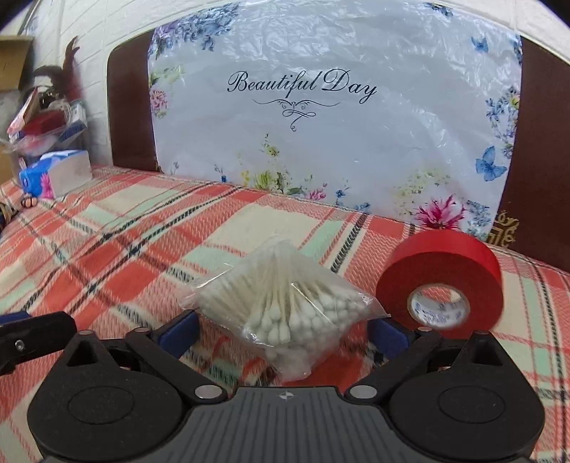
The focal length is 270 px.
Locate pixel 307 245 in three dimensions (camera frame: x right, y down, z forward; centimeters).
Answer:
(1.4, -0.4, 19.9)

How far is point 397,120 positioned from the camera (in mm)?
213

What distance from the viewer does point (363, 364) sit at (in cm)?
11.9

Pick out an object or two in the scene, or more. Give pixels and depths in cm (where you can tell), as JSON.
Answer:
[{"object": "dark headboard", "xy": [128, 107], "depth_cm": 33.4}, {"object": "plaid blanket", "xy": [125, 249], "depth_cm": 18.5}, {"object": "red tape roll", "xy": [442, 285]}]

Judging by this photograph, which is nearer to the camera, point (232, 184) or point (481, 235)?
point (481, 235)

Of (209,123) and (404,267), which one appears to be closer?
(404,267)

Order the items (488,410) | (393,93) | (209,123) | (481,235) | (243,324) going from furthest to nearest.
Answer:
(209,123)
(481,235)
(393,93)
(243,324)
(488,410)

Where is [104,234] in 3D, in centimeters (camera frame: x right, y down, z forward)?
(-16.9, -1.5, 20.1)

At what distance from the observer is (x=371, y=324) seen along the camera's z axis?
4.63 inches

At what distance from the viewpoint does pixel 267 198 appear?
0.270 m

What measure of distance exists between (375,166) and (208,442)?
0.260 meters

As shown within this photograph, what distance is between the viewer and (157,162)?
1.202 feet

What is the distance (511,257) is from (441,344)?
0.668 ft

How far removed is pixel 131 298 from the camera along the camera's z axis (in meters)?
0.148

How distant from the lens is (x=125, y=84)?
0.314 meters

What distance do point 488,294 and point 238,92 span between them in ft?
0.975

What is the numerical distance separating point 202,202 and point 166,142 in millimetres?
162

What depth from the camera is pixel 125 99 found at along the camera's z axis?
1.081 ft
